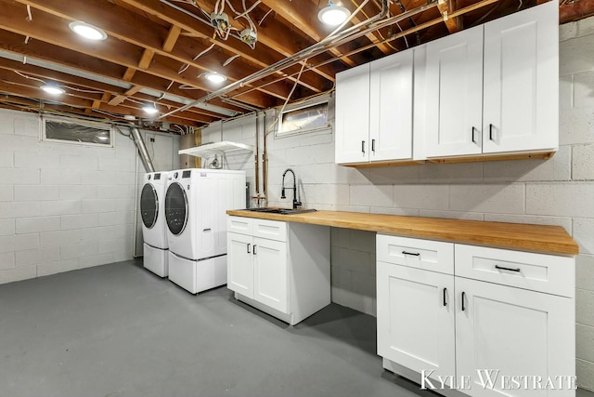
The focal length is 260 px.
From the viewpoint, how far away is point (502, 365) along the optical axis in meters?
1.36

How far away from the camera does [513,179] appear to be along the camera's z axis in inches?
73.2

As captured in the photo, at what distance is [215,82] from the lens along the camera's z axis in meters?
2.70

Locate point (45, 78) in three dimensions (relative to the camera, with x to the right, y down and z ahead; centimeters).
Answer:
(-256, -121, 266)

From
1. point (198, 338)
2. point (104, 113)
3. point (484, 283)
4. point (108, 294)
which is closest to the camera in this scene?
point (484, 283)

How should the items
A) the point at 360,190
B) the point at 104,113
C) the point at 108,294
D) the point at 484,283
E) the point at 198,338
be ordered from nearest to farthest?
the point at 484,283 < the point at 198,338 < the point at 360,190 < the point at 108,294 < the point at 104,113

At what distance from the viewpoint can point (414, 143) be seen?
6.40 ft

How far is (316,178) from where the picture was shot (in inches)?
118

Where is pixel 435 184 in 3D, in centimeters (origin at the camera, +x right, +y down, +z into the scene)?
(116, -12, 220)

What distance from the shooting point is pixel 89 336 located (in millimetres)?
2268

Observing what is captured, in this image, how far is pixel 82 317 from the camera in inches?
102

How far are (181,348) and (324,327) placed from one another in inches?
47.8

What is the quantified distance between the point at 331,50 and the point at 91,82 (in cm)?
259

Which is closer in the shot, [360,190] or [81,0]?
[81,0]

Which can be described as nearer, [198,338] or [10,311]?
[198,338]

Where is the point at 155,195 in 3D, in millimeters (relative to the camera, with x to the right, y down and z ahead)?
(-1988, -39, 3678)

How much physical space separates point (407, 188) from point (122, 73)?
2.97 metres

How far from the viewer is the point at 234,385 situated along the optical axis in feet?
5.61

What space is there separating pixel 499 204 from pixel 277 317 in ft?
6.90

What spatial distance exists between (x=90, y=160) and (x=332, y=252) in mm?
4056

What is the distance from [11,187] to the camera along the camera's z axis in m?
3.52

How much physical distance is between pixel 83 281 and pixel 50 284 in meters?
0.36
